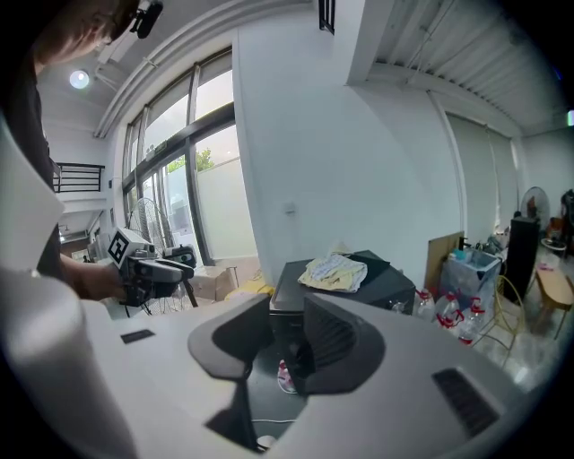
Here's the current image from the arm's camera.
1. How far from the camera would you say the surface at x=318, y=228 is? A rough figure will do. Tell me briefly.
116 cm from the camera.
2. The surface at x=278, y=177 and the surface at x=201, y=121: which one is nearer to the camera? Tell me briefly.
Going with the surface at x=278, y=177.
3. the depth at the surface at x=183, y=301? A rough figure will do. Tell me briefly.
Roughly 119 cm from the viewpoint.
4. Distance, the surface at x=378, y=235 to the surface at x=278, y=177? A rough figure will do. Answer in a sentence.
It comes to 104 cm.
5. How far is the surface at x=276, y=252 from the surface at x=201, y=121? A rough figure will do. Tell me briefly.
Roughly 205 cm.
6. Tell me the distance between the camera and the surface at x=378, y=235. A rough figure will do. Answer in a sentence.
The camera is 107 cm from the surface at x=378, y=235.
